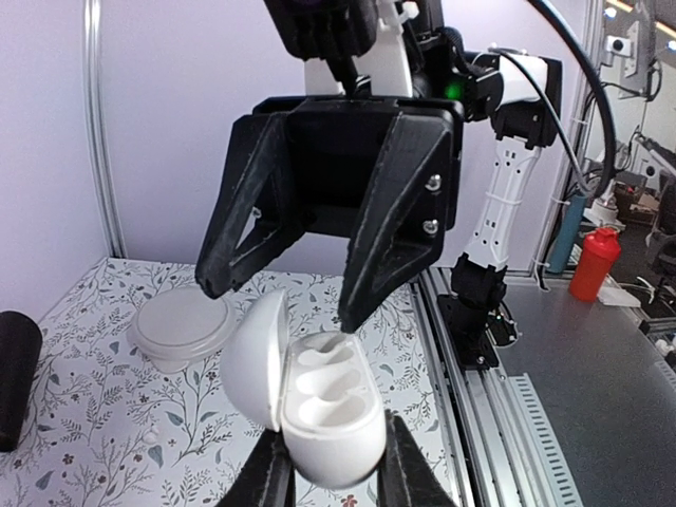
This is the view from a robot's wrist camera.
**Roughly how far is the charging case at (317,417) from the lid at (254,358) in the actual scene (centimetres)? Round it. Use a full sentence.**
The distance of the charging case at (317,417) from the lid at (254,358) is about 2 centimeters.

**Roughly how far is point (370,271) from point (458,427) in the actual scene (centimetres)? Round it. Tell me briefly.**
The distance of point (370,271) from point (458,427) is about 43 centimeters.

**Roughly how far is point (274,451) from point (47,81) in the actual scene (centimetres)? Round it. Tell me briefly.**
The distance of point (274,451) from point (47,81) is about 75 centimeters.

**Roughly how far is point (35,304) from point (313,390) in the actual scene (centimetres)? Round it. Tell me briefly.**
The distance of point (35,304) from point (313,390) is about 70 centimeters.

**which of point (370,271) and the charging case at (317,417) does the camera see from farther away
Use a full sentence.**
Between the charging case at (317,417) and point (370,271), the one that lies farther from the camera is point (370,271).

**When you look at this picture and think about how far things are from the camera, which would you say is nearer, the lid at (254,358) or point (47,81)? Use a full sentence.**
Of the lid at (254,358) and point (47,81), the lower depth value goes to the lid at (254,358).

